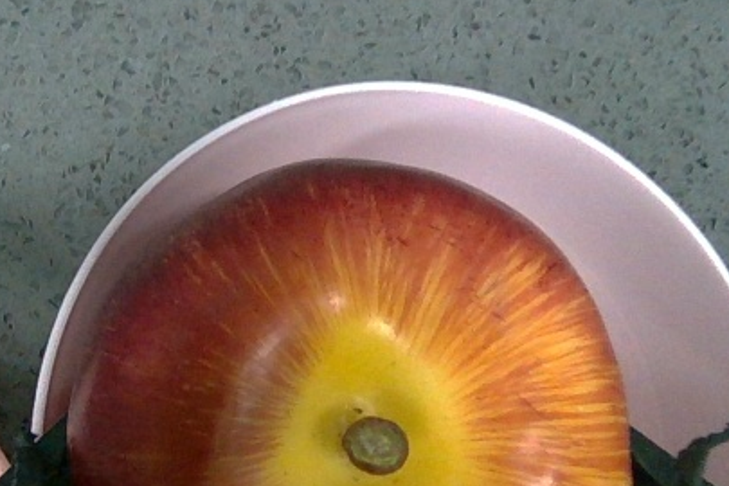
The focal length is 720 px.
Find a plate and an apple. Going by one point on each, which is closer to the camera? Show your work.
Plate: at (695, 366), depth ~ 12.6 cm
Apple: at (348, 422), depth ~ 7.7 cm
Comparison: 7.7 < 12.6
Closer: apple
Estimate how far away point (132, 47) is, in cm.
17.3
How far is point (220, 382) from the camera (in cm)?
7.8
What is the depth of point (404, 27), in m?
0.18
